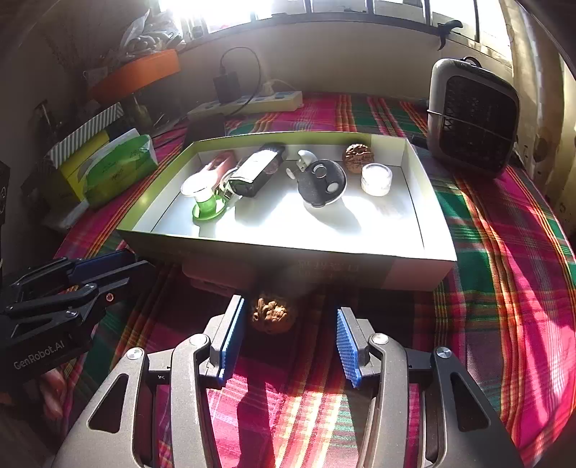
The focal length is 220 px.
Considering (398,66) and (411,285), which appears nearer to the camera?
(411,285)

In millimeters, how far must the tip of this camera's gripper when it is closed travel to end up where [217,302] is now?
47

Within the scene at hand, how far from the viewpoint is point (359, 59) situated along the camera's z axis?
0.355 meters

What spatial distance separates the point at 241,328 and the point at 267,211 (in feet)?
0.353

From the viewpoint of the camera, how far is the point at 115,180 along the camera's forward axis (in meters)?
0.247

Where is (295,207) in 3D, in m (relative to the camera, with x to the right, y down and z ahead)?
(0.008, -0.028, 0.182)

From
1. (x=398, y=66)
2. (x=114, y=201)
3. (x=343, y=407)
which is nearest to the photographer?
(x=343, y=407)

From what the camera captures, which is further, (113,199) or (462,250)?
(113,199)

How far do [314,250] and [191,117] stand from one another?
0.477 meters

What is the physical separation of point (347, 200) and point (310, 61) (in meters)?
0.439

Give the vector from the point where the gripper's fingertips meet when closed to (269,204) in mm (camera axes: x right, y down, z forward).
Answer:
(-16, -68, 60)

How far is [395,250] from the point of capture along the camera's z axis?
0.468ft

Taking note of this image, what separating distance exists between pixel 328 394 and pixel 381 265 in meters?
0.073

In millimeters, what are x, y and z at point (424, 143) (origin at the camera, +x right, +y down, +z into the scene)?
(185, -132, 234)

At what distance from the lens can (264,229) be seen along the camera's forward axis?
0.171 meters

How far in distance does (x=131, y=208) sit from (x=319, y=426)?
0.211m

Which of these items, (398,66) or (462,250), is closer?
(462,250)

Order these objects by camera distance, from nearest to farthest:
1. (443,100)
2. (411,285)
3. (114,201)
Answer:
(411,285)
(443,100)
(114,201)

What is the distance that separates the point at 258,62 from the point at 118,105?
1.146 feet

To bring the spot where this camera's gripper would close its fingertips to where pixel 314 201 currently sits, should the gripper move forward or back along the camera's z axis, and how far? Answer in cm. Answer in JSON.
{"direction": "forward", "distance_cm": 4.4}

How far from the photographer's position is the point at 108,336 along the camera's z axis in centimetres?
12.4

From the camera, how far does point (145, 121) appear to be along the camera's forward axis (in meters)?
0.415

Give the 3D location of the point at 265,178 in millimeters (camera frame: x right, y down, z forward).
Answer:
(-20, -57, 198)

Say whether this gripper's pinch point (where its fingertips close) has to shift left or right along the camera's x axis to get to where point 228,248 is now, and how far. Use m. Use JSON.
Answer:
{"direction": "left", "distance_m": 0.034}

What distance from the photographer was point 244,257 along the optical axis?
4.86 inches

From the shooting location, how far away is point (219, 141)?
0.227 m

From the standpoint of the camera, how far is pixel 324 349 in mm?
110
